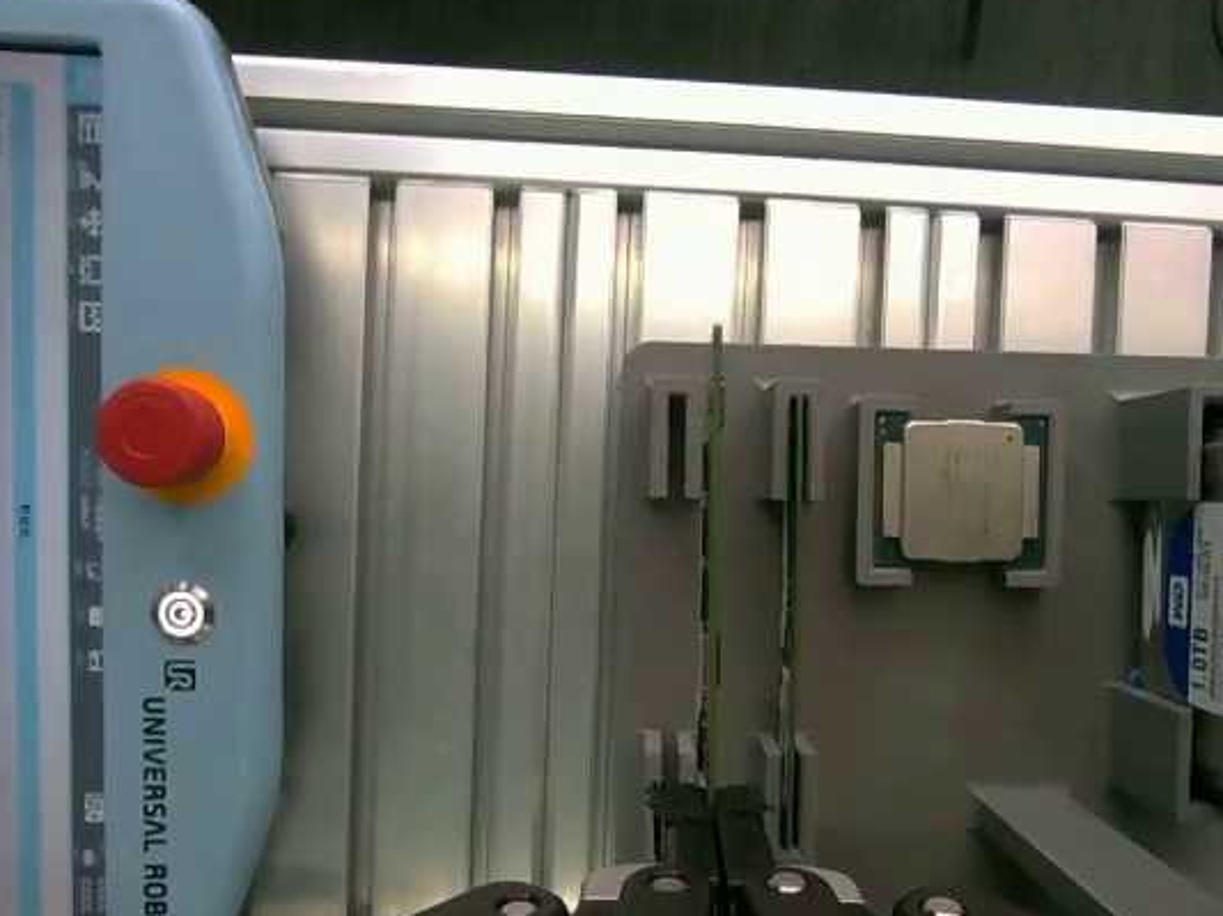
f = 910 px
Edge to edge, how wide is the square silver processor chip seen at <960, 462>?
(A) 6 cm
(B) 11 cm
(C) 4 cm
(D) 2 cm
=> C
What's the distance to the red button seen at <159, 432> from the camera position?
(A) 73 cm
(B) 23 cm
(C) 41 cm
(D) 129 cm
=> B
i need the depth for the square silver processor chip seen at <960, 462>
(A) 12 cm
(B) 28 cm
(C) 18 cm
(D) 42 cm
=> B
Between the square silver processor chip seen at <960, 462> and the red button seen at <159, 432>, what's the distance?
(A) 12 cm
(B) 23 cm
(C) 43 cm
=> B
